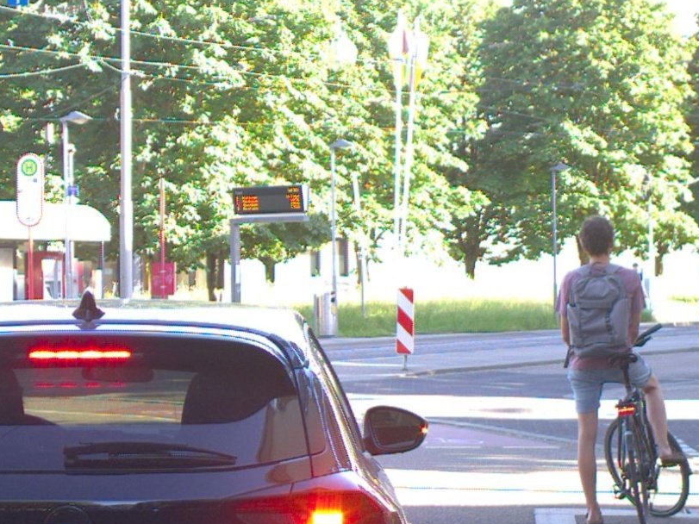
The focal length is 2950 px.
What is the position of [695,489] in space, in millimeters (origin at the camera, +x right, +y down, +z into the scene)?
(2473, 1624, 21179)

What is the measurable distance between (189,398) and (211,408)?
0.24 ft

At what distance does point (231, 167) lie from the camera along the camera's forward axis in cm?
7687

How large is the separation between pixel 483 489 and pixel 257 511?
14151 millimetres

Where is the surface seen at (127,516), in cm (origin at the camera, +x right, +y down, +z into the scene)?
(-52, 59, 689)

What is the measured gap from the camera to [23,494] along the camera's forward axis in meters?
6.97

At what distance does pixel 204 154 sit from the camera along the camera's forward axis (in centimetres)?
7613

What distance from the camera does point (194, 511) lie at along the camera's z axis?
6979 mm

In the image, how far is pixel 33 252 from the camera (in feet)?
206

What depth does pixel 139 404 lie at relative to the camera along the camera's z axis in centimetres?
723

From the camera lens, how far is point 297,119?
7734 cm

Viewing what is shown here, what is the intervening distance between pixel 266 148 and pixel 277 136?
3671 millimetres

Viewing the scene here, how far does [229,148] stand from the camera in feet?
252

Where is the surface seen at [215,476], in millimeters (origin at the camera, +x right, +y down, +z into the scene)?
(-318, 508, 7044)

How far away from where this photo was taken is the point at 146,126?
77.5 meters
